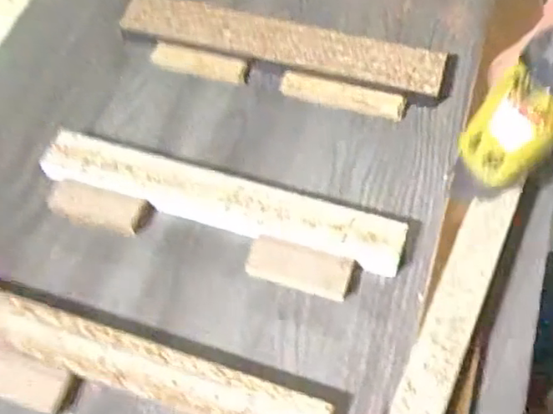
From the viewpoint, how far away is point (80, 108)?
0.601 meters

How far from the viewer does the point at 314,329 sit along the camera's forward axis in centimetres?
45.5

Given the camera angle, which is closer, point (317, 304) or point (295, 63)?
point (317, 304)

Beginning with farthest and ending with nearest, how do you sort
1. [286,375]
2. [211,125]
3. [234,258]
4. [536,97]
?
[211,125] → [234,258] → [286,375] → [536,97]

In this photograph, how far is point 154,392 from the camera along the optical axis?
419 millimetres

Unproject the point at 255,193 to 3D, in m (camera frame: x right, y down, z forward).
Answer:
(-0.017, -0.011, 0.484)

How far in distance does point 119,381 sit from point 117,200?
15.2 cm

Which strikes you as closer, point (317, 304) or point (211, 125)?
point (317, 304)

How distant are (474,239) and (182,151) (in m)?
0.260

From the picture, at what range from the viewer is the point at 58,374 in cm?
43.7

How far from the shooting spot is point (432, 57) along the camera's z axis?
538mm

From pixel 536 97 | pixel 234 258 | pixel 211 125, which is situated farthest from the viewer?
pixel 211 125

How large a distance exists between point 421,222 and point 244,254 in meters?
0.149

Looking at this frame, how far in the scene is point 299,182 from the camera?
1.690 ft

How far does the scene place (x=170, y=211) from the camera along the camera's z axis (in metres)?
0.500

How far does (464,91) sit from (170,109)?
27.2cm

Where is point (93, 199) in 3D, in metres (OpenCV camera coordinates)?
(-0.155, -0.006, 0.502)

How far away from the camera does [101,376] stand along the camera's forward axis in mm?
425

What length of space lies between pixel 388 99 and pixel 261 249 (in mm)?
183

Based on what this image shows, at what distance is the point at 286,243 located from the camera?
0.473 metres

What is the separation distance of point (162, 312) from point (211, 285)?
0.144 ft

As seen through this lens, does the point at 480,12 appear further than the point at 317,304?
Yes

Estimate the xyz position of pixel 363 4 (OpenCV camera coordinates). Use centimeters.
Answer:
(8.8, -20.3, 59.5)
